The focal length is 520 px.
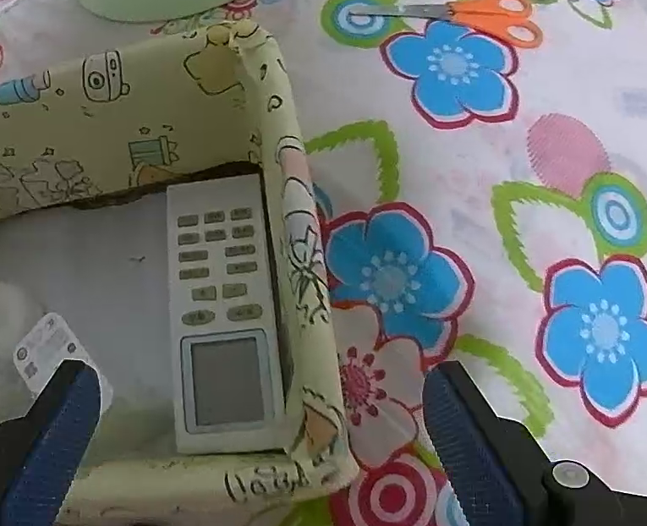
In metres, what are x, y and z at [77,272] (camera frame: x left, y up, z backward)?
(0.121, -0.006, -0.237)

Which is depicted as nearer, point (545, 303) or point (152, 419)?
point (152, 419)

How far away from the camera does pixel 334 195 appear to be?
257 millimetres

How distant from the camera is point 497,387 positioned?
222 mm

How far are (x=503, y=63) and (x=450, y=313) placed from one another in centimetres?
16.2

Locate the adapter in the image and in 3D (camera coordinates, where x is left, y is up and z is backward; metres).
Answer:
(48,347), at (0.099, -0.032, -0.169)

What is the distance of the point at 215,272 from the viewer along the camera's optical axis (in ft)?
0.699

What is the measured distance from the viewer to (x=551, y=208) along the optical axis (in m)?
0.253

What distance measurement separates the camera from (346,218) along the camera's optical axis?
25.3 cm

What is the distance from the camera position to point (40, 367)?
0.545ft

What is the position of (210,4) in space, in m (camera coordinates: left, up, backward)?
(0.072, 0.171, -0.309)

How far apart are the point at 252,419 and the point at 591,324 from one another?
0.166 m

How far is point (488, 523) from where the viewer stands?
8.0 cm

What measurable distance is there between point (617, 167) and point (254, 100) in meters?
0.212

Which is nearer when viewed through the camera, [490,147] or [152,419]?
[152,419]

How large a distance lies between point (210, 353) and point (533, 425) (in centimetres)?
14.6

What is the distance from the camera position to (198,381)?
0.647 ft

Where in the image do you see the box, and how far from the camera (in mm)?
(60, 94), 173 mm

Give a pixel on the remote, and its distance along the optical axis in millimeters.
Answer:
(222,313), 207 millimeters
